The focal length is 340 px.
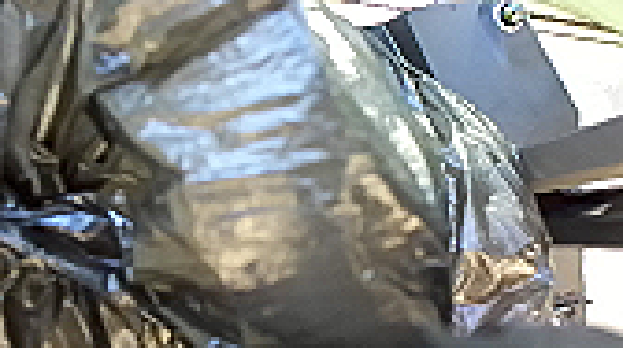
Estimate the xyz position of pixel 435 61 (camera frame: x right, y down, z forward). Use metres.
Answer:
(0.187, -0.171, 0.505)

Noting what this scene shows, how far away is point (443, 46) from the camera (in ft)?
1.693

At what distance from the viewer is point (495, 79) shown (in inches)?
20.89

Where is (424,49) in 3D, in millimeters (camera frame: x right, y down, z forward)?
(169, -186, 502)

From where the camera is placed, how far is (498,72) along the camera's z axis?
537 millimetres

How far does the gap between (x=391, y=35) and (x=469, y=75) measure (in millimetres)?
136

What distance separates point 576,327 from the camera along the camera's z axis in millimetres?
98

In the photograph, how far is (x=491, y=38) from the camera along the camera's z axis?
545 mm

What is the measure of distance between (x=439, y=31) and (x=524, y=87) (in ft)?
0.556

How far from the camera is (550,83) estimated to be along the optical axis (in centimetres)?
56.2

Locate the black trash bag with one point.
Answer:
(250,186)

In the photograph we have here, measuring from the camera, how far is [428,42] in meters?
0.508

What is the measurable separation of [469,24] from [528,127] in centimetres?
19.0

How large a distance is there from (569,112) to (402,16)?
327mm

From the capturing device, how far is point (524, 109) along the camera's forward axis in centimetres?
53.0
